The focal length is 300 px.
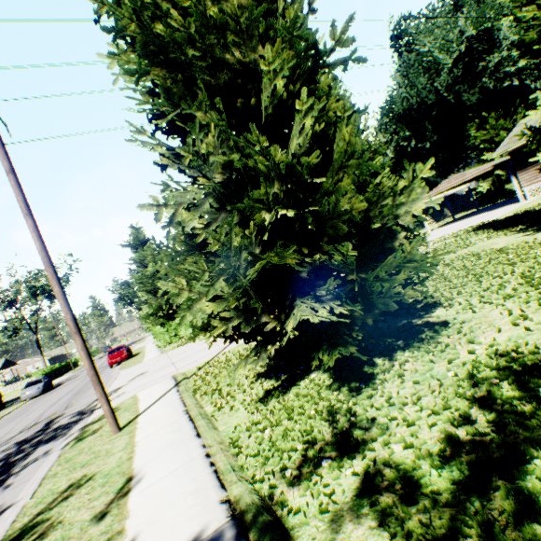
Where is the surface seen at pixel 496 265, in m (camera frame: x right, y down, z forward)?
(6.57, -0.14, 8.68)

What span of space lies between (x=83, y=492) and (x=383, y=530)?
4.98m

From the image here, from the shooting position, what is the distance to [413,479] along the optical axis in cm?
273

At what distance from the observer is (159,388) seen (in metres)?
10.3

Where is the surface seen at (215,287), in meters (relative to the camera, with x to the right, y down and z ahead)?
(-0.77, 0.24, 4.12)

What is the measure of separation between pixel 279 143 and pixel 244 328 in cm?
340

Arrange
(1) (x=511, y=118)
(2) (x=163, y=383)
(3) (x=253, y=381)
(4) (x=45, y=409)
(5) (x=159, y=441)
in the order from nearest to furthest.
(5) (x=159, y=441), (3) (x=253, y=381), (2) (x=163, y=383), (4) (x=45, y=409), (1) (x=511, y=118)

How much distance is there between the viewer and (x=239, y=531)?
9.22 feet

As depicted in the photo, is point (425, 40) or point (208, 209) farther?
point (425, 40)

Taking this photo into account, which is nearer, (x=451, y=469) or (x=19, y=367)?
(x=451, y=469)

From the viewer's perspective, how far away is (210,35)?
4.43m

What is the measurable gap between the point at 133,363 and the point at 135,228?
13756 millimetres

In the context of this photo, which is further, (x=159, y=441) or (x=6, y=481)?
(x=6, y=481)

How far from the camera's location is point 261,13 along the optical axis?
183 inches

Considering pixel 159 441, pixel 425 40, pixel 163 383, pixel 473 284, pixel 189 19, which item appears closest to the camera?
pixel 189 19

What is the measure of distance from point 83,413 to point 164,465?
30.5 ft

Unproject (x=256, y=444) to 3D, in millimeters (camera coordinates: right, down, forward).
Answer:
(-218, 2614, 4417)

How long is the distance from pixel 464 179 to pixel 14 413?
141 ft

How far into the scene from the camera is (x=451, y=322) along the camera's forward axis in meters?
6.02

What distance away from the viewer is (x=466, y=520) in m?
2.11

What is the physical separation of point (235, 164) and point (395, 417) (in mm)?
3931

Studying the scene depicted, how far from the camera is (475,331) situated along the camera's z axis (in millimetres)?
5200

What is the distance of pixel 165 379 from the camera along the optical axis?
455 inches
